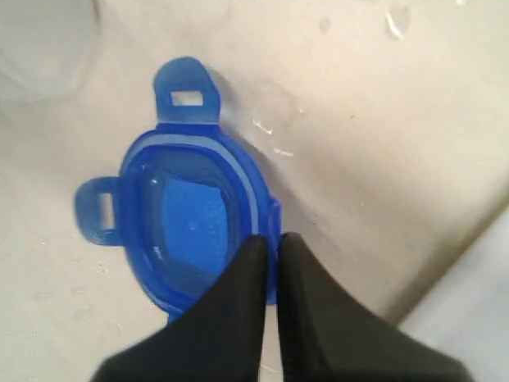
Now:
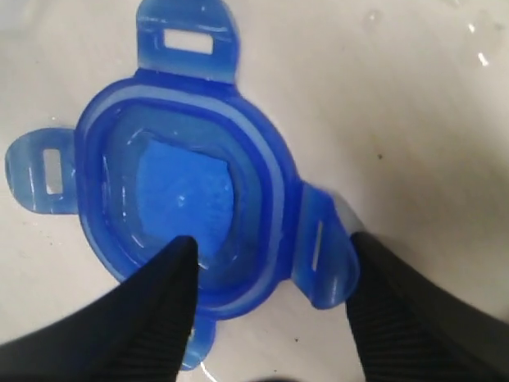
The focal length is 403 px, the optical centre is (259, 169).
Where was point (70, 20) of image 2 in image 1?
[107, 79]
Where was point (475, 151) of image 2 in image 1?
[416, 92]
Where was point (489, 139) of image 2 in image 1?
[423, 82]
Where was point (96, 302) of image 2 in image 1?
on the gripper
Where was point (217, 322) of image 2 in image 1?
hidden
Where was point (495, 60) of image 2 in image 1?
[410, 29]
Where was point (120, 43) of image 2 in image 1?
[147, 86]
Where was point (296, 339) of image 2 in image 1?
hidden
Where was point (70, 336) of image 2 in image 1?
on the gripper
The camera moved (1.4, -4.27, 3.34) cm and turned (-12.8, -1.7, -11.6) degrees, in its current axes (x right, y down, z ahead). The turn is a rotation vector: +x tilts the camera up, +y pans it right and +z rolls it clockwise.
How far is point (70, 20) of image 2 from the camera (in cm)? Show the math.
Match in image 1: (107, 79)
Lens distortion: small
With the camera's turn undone = (107, 79) rotated by (12.8, 1.7, 11.6) degrees = (140, -51)
Parallax in y = -51 - 20 = -71 px
Pixels from centre = -51 - 169 = -220 px
Depth = (focal length * move down - pixels from centre * move ahead) / parallax = (403 * (-4.27) - (-220) * 3.34) / (-71) = (-1720.81 - (-734.8)) / (-71) = -986.01 / (-71) = 13.9 cm
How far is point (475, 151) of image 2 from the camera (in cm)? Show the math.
Match in image 1: (416, 92)
Lens distortion: small
With the camera's turn undone = (416, 92) rotated by (12.8, 1.7, 11.6) degrees = (463, 30)
Parallax in y = 30 - 151 = -121 px
Pixels from centre = 30 - 169 = -139 px
Depth = (focal length * move down - pixels from centre * move ahead) / parallax = (403 * (-4.27) - (-139) * 3.34) / (-121) = (-1720.81 - (-464.26)) / (-121) = -1256.55 / (-121) = 10.4 cm
